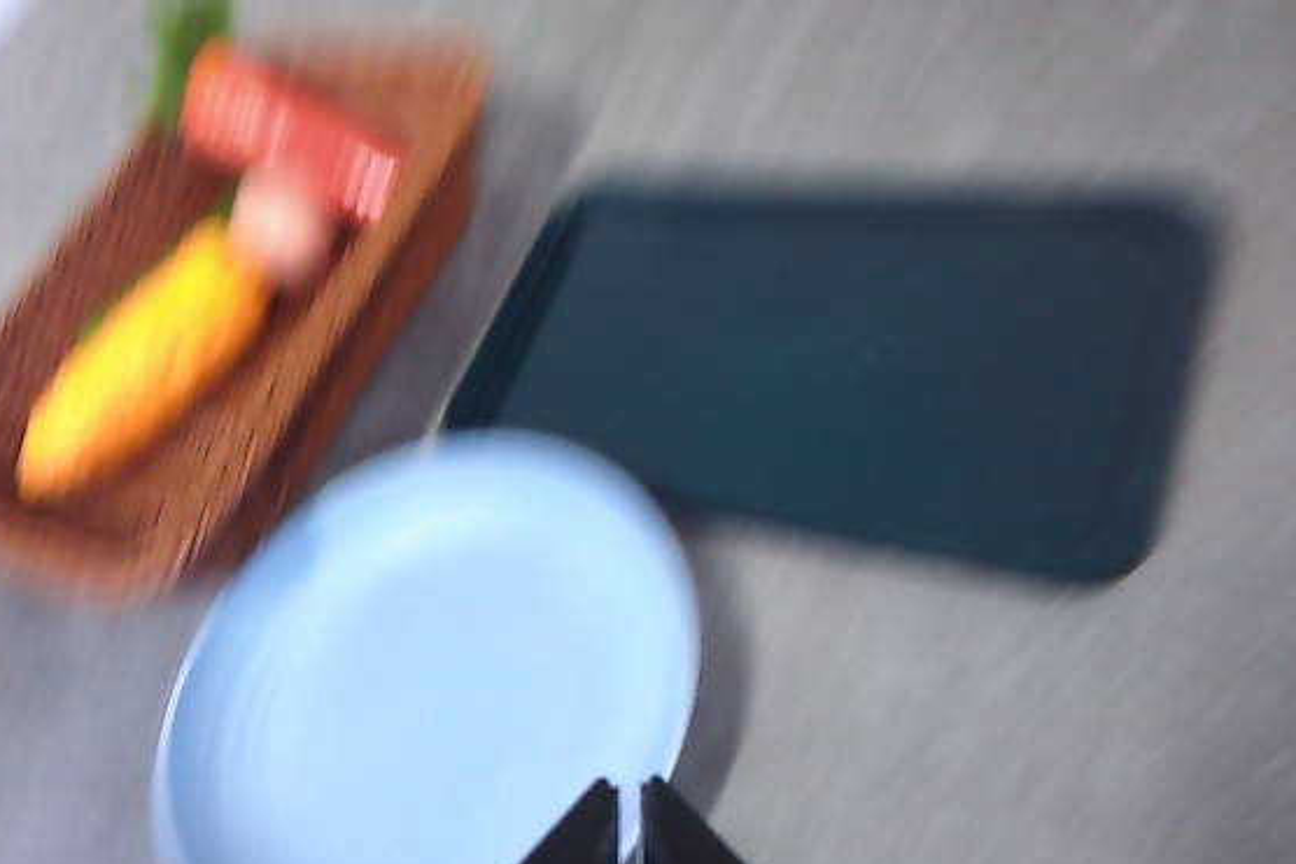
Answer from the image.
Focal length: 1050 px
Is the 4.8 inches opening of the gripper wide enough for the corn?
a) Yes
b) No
a)
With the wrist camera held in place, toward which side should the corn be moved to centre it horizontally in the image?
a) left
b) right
b)
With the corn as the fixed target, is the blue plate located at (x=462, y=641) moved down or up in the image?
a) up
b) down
a)
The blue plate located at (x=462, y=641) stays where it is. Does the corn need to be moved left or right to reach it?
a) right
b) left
a)
